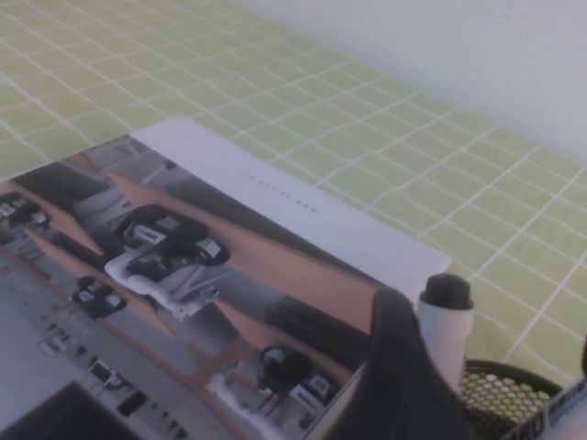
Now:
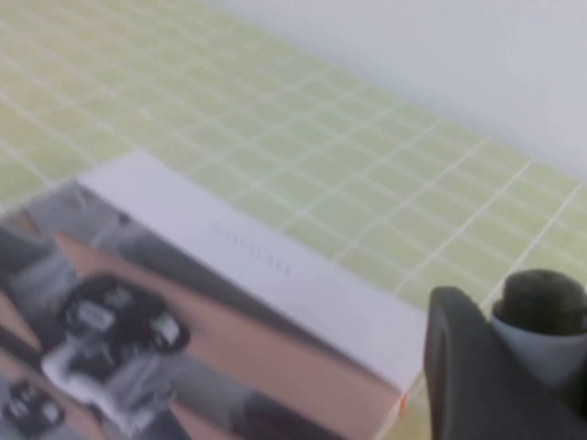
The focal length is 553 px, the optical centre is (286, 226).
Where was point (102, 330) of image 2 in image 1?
[155, 246]
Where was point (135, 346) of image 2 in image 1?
[183, 259]
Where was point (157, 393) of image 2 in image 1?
[203, 292]
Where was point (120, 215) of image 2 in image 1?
[167, 163]
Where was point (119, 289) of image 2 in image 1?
[168, 217]
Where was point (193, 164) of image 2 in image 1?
[224, 138]
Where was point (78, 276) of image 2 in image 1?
[133, 206]
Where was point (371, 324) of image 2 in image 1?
[385, 253]
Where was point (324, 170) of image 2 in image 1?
[343, 146]
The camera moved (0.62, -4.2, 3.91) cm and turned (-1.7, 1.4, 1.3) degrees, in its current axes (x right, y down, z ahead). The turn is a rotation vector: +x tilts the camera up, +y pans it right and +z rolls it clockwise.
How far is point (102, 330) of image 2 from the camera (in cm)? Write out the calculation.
Same point in image 1: (155, 246)
Lens distortion: small
Without the rotation = (155, 246) rotated by (1.7, -1.4, -1.3) degrees = (141, 233)
Disparity in y = 233 − 330 = -97 px
Pixels from centre = 233 − 226 = 7 px
Depth = (focal length × move down − pixels from centre × move ahead) / disparity = (553 × (-4.2) − 7 × 3.91) / (-97) = (-2322.6 − 27.37) / (-97) = -2349.97 / (-97) = 24.2 cm
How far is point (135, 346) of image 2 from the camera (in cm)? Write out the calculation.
Same point in image 1: (183, 259)
Lens distortion: small
Without the rotation = (183, 259) rotated by (1.7, -1.4, -1.3) degrees = (170, 245)
Disparity in y = 245 − 346 = -101 px
Pixels from centre = 245 − 226 = 19 px
Depth = (focal length × move down − pixels from centre × move ahead) / disparity = (553 × (-4.2) − 19 × 3.91) / (-101) = (-2322.6 − 74.29) / (-101) = -2396.89 / (-101) = 23.7 cm
